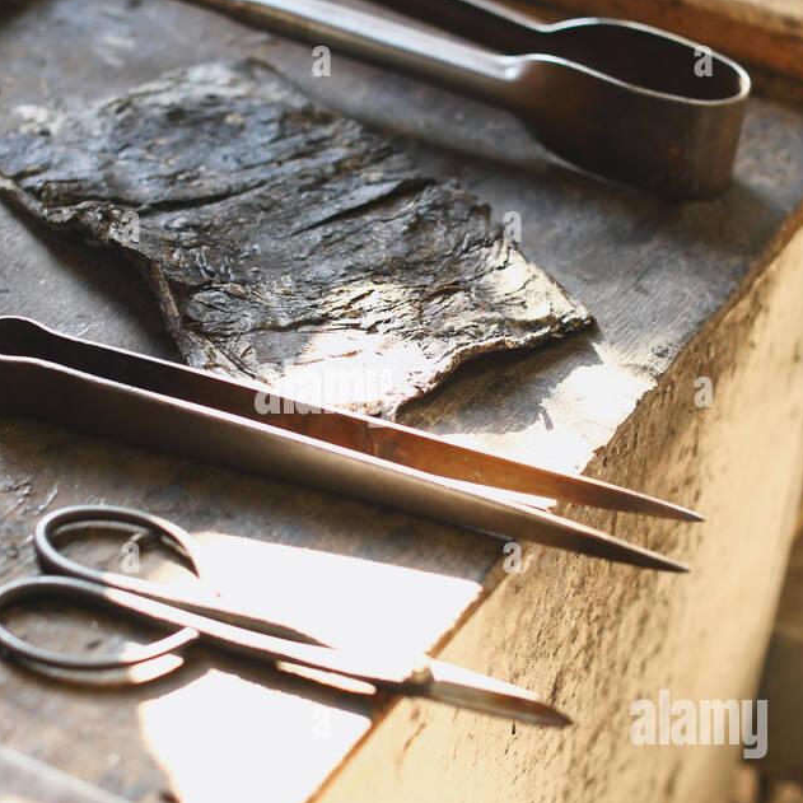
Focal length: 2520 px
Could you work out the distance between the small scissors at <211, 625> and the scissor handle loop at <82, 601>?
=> Close to 4.3 cm.
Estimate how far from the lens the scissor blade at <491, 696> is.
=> I'd estimate 76.7 cm.
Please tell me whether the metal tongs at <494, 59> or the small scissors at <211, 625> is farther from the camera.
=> The metal tongs, I'd say.
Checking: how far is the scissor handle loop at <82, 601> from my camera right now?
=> Approximately 78.6 cm.
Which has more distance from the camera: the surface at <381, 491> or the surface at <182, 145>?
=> My answer is the surface at <182, 145>.
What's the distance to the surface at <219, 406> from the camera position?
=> I'd say 84.6 cm.
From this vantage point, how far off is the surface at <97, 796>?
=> That's 72.8 cm.
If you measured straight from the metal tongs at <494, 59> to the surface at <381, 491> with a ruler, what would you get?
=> roughly 25.2 cm
